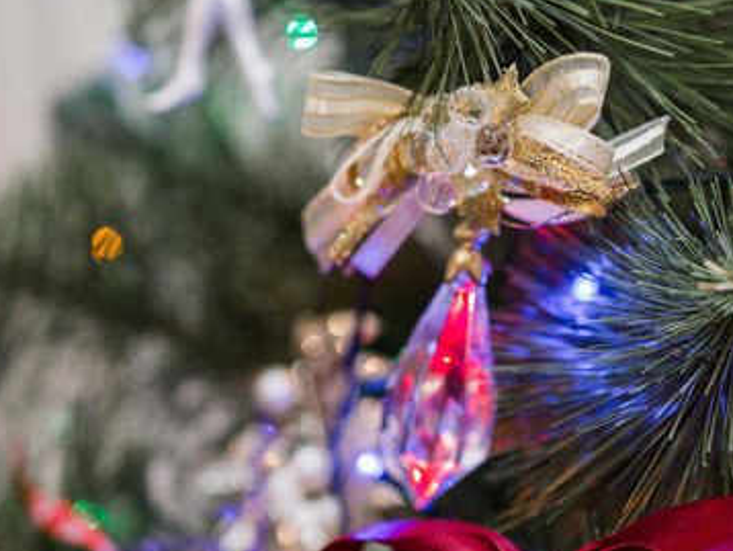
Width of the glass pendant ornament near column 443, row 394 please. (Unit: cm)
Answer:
~2.6 centimeters.
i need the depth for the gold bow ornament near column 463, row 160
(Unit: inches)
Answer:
~15.9 inches.
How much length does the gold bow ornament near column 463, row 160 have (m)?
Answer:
~0.089 meters.
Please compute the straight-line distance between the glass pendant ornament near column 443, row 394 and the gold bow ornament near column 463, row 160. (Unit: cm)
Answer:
~6.1 centimeters.
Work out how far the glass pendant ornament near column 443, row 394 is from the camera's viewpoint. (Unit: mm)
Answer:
~427 millimeters.
